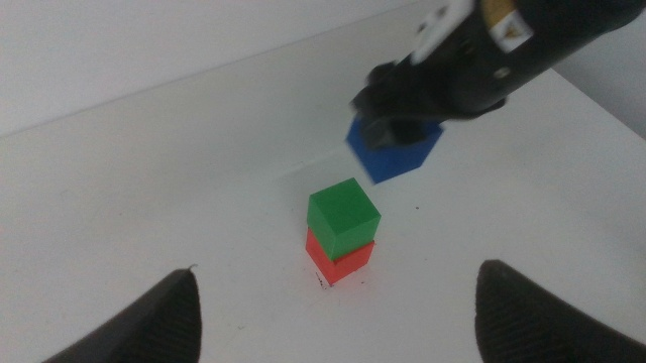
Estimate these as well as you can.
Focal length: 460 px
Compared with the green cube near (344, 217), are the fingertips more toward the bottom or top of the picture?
bottom
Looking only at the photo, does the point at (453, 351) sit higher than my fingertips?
no
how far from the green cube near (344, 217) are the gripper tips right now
29.5 centimeters
